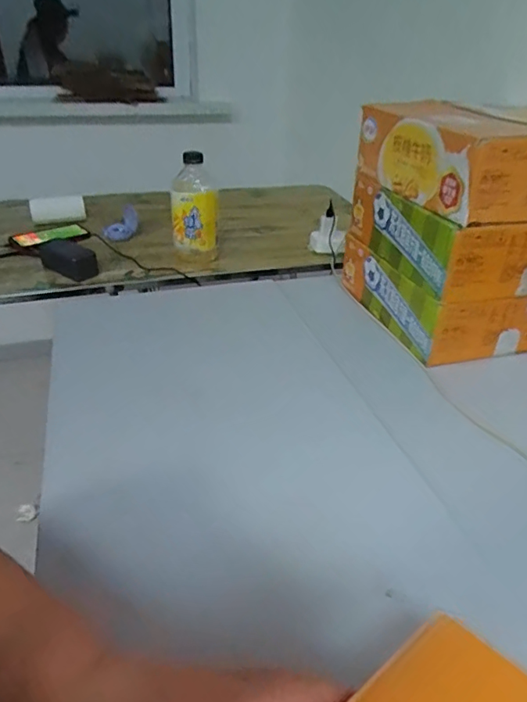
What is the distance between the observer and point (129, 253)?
3.696 feet

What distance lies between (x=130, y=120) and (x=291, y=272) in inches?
56.37

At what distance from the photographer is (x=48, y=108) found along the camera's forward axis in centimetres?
233.5

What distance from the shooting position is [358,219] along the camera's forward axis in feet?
3.010

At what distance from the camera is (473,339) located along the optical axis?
762 millimetres

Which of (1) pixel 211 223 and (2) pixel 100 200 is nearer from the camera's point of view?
(1) pixel 211 223

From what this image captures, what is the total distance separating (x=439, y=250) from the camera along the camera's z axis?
0.694 metres

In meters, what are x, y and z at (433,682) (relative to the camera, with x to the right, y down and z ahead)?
(0.093, 0.182, 0.285)

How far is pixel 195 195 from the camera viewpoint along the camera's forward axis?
3.430 feet

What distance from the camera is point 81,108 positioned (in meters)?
2.382

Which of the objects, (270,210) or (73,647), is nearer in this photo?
(73,647)

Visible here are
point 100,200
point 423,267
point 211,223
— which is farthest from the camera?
point 100,200

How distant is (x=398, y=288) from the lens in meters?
0.813

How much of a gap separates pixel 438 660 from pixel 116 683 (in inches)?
6.90

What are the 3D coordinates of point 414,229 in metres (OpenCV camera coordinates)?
(0.217, -0.175, 0.745)

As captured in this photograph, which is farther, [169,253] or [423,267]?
[169,253]

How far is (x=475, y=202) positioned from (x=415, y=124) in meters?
0.155

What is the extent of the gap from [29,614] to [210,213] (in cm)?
88.6

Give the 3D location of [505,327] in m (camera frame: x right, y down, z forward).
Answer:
(0.360, -0.035, 0.771)

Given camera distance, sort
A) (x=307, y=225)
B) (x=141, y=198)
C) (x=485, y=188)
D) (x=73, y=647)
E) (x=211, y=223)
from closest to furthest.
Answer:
(x=73, y=647), (x=485, y=188), (x=211, y=223), (x=307, y=225), (x=141, y=198)

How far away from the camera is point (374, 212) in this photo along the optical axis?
84.2 cm

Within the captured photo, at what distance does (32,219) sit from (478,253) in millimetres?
1095

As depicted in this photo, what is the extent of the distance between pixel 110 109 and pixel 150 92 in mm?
471
